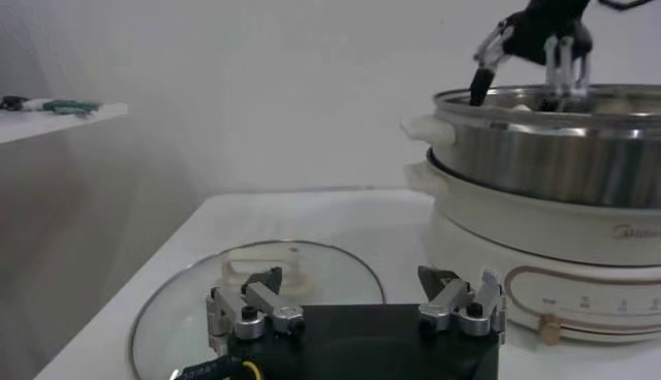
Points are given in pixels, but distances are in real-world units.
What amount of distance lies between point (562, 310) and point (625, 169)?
13.7 centimetres

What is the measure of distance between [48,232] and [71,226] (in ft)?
0.201

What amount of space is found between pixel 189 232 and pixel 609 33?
0.839 meters

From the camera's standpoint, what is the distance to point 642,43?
627 mm

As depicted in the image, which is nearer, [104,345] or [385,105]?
[104,345]

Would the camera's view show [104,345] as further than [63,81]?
No

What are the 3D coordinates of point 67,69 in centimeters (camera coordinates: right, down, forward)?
(-51.6, -23.9, 65.1)

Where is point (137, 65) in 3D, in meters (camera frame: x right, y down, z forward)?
(-0.376, -0.245, 0.646)

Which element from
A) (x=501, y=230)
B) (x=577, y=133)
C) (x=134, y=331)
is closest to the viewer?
(x=577, y=133)

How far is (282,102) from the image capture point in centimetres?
67.0

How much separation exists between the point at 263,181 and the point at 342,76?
0.889 feet

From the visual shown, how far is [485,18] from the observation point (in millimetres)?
608

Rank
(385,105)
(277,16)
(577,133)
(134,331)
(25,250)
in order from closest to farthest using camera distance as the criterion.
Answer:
(577,133) → (134,331) → (277,16) → (385,105) → (25,250)

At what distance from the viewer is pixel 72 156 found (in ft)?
2.344

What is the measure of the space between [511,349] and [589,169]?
7.17 inches

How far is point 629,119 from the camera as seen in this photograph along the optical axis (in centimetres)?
24.3

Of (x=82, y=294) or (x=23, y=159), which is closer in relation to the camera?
(x=23, y=159)

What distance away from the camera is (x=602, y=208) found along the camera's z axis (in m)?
0.266

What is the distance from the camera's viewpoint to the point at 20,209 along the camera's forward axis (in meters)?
0.758

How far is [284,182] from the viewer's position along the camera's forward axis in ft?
2.403

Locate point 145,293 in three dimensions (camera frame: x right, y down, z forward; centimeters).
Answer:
(-23.9, 12.7, 42.7)

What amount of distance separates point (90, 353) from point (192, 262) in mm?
166

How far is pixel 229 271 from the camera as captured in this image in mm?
383
